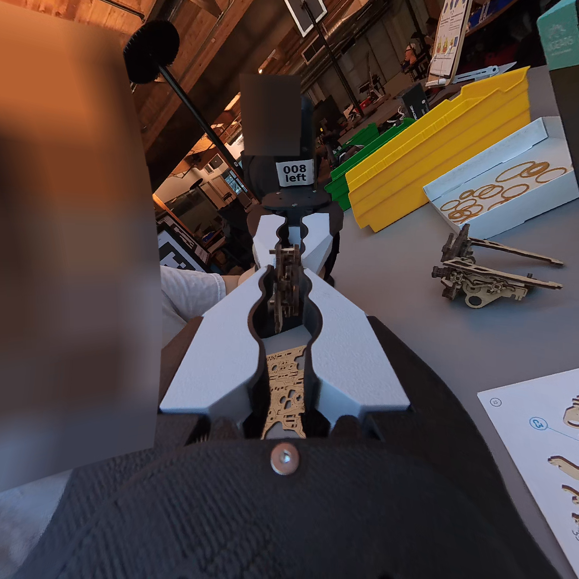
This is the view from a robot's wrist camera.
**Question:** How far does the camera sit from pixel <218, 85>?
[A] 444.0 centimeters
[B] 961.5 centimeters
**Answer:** A

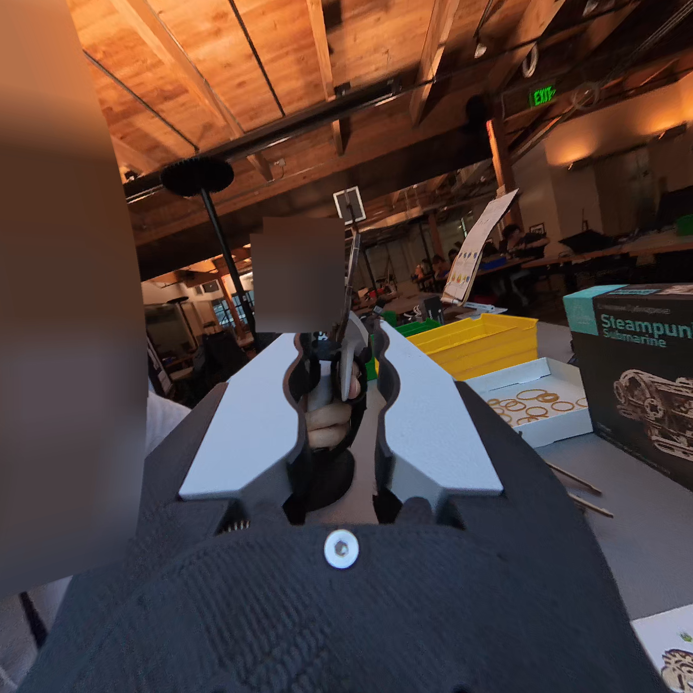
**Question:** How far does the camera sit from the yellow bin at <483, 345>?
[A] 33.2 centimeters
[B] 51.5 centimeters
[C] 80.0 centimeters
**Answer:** B

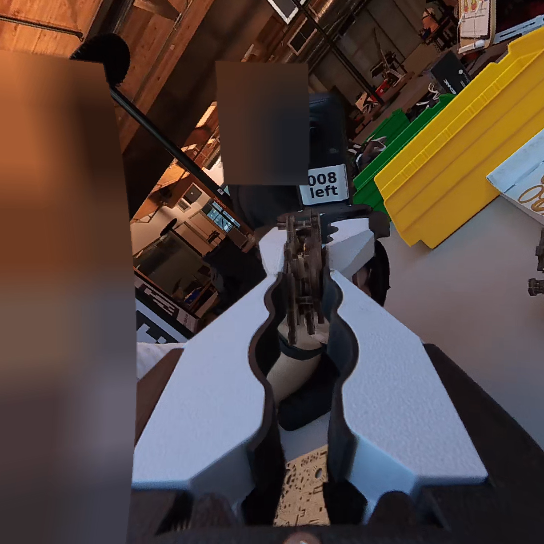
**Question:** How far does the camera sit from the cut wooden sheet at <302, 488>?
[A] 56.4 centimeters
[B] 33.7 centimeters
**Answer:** B

